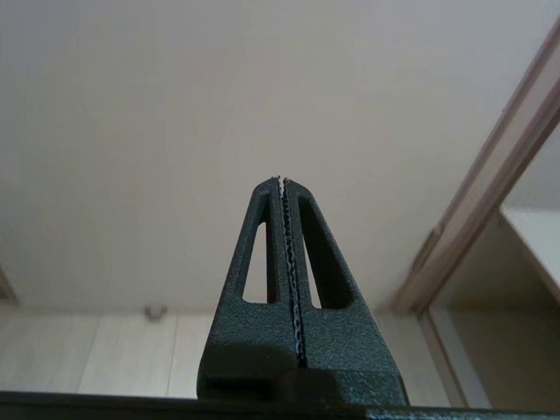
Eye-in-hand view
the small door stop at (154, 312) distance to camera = 915 mm
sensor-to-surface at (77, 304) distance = 887 mm
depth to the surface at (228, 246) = 792 mm
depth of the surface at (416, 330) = 1005 mm
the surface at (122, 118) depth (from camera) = 570 mm
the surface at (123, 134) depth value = 590 mm
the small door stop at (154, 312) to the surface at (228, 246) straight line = 297 mm
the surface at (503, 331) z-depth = 959 mm
